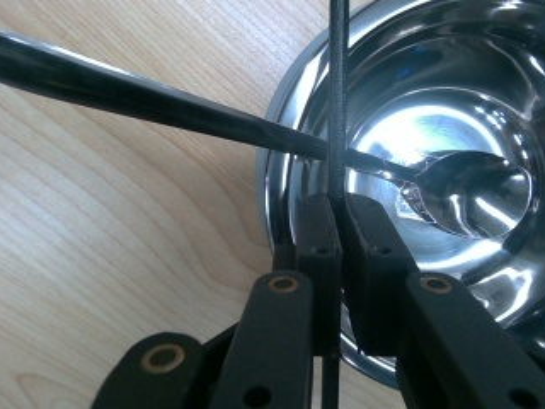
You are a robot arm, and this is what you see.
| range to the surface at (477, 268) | 5.8 inches. |
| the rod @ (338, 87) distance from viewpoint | 3.5 inches. |
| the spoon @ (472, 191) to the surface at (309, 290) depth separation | 2.8 inches. |
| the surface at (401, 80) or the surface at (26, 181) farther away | The surface at (26, 181). |
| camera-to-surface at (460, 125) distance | 5.6 inches. |
